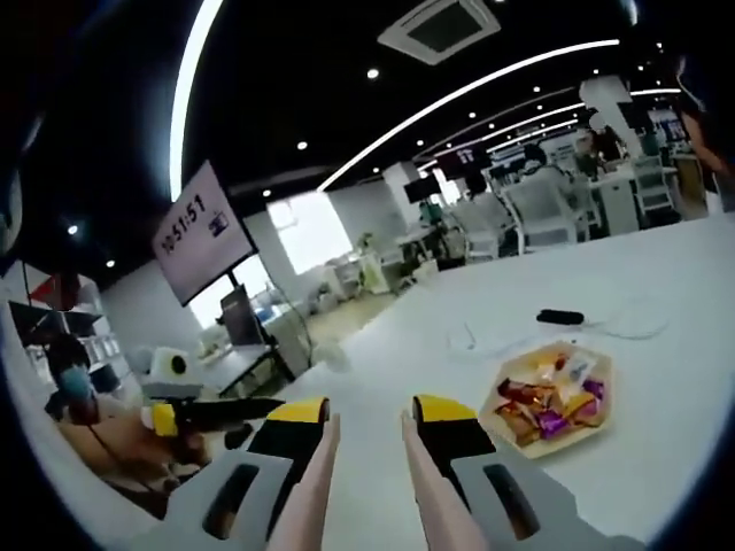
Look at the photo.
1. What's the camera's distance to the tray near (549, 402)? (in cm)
23 cm
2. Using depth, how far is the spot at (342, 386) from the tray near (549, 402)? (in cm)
47 cm
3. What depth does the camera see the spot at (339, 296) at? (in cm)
487 cm
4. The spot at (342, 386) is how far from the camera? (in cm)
57 cm
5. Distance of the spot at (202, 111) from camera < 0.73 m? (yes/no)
no
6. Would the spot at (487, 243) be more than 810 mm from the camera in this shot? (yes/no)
yes
